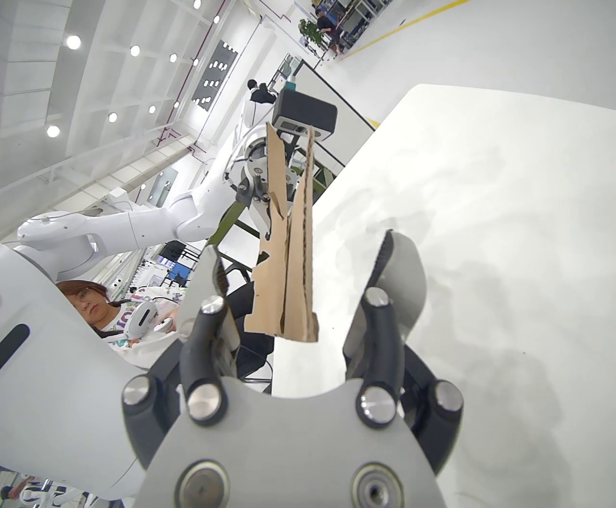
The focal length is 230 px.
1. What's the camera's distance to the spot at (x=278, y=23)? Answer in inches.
190.9 in.
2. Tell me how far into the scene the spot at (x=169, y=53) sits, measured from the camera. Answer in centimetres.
481.9 cm.
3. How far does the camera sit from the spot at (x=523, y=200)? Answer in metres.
0.218 m.
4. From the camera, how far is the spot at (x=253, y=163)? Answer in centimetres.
29.9 cm.
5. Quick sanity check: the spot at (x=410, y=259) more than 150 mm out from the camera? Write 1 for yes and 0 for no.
0
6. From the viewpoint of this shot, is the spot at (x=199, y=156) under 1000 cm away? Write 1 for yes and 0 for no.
1
